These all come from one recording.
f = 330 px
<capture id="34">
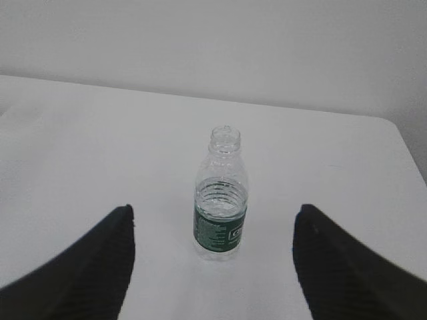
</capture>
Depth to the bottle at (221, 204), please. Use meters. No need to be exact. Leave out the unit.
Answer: 0.36
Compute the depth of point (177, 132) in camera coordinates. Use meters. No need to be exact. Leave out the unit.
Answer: 0.62
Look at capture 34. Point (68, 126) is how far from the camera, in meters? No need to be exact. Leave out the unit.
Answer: 0.61
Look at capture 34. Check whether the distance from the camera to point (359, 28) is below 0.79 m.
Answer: Yes.
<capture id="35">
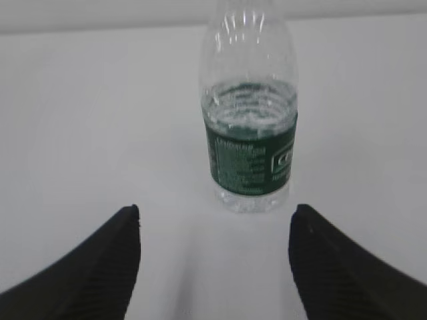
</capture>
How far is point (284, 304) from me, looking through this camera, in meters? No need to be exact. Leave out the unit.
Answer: 0.20
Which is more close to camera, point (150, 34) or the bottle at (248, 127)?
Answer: bottle at (248, 127)
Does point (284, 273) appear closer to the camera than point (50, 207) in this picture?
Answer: Yes.
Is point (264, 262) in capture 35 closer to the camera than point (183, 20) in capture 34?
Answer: Yes.
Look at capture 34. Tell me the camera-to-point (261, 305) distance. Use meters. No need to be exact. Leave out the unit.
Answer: 0.37
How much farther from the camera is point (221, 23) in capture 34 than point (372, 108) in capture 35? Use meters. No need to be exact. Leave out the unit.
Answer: 0.28
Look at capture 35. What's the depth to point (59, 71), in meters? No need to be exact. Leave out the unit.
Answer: 0.48
